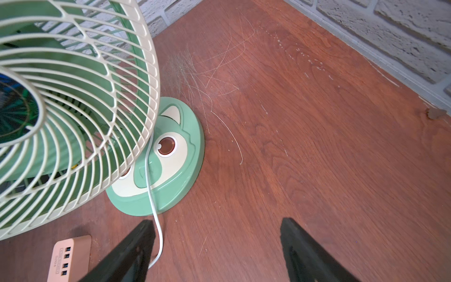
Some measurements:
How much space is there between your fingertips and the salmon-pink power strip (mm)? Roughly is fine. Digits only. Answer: 335
